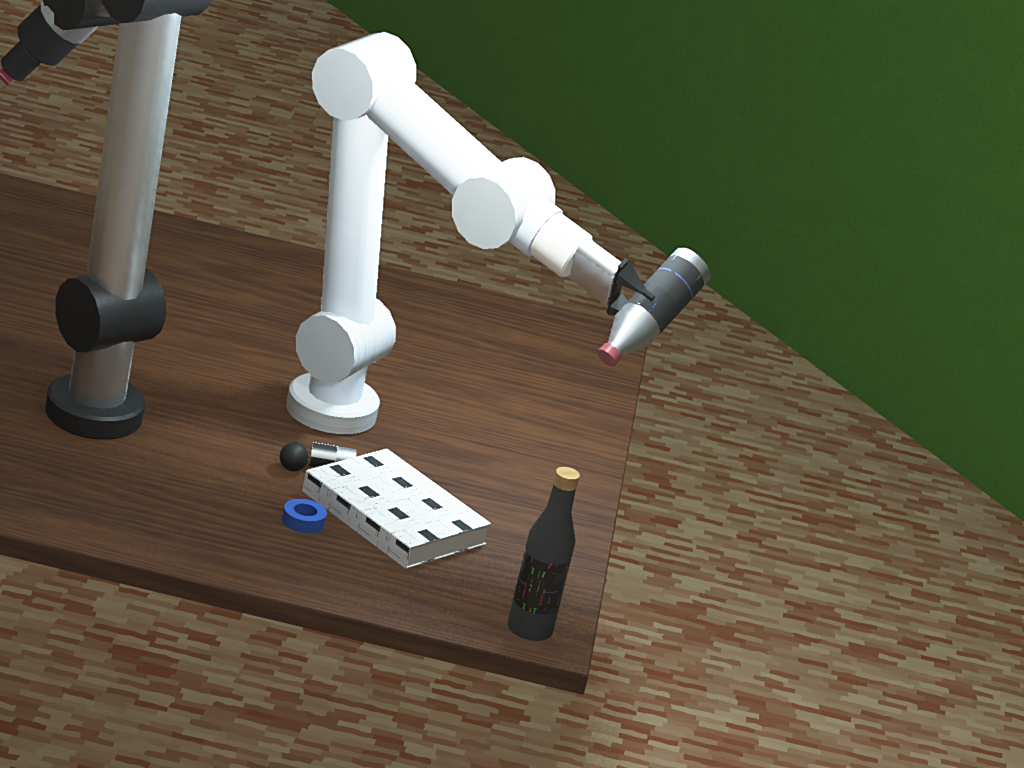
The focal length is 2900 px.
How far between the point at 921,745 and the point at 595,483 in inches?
56.37

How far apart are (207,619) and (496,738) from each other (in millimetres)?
570

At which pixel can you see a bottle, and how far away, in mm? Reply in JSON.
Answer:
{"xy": [545, 563], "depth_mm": 3642}

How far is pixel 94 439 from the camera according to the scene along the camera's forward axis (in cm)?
392.1

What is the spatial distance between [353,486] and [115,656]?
1.256 metres

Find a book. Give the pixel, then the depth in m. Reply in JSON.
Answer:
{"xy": [396, 508], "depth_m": 3.856}

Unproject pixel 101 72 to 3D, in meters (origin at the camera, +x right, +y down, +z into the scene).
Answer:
(-1.035, -0.786, 7.315)

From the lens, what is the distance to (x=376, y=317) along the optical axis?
159.80 inches

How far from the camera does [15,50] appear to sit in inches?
156.44

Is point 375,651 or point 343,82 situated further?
point 375,651

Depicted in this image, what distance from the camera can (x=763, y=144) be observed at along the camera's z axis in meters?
6.696

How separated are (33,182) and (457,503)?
3.602 feet

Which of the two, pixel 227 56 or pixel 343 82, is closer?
pixel 343 82

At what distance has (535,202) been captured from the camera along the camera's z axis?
12.545 ft

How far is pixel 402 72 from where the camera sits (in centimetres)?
391.4

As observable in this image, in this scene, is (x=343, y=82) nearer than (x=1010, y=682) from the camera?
Yes

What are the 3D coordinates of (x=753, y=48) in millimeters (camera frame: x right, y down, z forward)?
(557, -773, 6687)

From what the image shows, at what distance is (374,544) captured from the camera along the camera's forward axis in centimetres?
382.4

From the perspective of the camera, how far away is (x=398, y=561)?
379.5 cm
